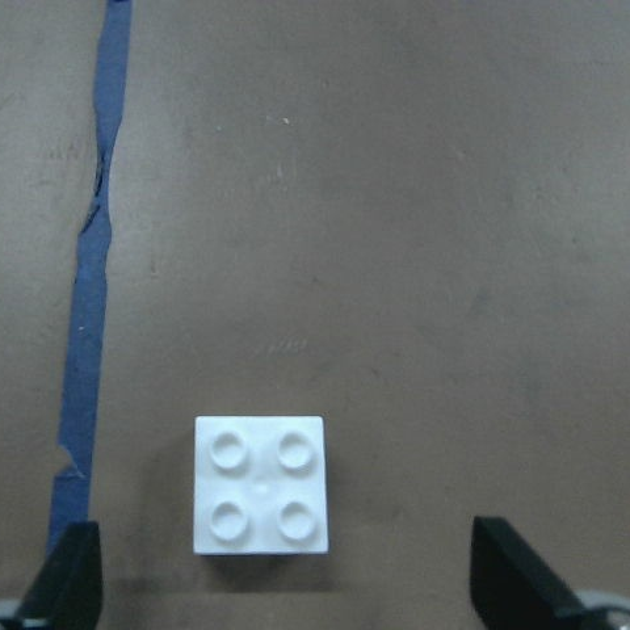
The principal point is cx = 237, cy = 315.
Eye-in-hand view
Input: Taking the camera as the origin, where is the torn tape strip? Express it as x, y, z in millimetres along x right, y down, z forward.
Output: (-45, 49, 163)
